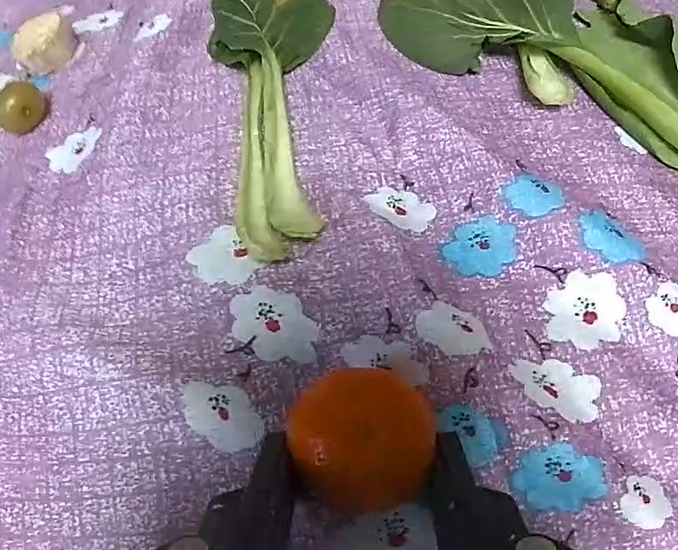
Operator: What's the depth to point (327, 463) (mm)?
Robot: 103 millimetres
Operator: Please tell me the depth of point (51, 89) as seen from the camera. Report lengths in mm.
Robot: 209 millimetres
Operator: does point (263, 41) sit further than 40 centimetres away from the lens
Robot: no
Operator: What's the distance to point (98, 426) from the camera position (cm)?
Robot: 13.1 centimetres
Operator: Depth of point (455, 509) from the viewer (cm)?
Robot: 8.9 centimetres
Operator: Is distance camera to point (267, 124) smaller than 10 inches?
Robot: yes
